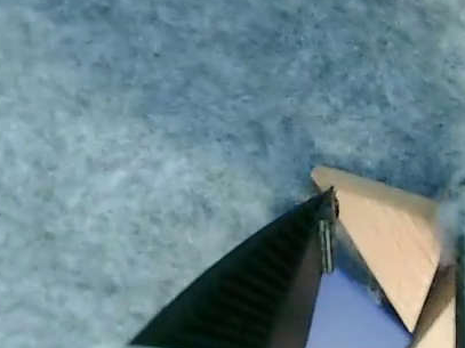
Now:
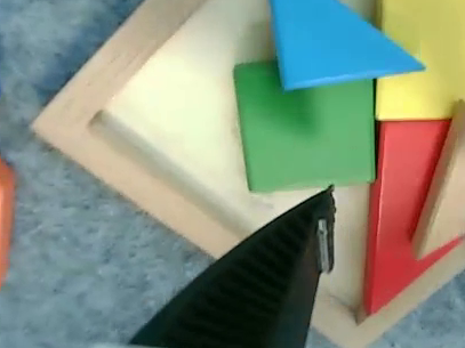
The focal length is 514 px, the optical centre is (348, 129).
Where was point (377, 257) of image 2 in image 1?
out of view
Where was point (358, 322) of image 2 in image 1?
out of view
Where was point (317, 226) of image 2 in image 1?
on the gripper
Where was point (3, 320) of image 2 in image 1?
out of view
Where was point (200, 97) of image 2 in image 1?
out of view
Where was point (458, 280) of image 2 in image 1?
out of view
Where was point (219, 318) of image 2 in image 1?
on the gripper
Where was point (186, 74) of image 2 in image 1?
out of view
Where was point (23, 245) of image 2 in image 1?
out of view
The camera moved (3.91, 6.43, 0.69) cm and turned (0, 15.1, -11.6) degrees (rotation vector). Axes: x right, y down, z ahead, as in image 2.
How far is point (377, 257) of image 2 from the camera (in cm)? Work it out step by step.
In image 1: out of view, so can't triangulate
Depth by eye ~ 15.6 cm
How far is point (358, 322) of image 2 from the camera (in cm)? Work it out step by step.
In image 1: out of view, so can't triangulate
Depth by eye ~ 16.6 cm
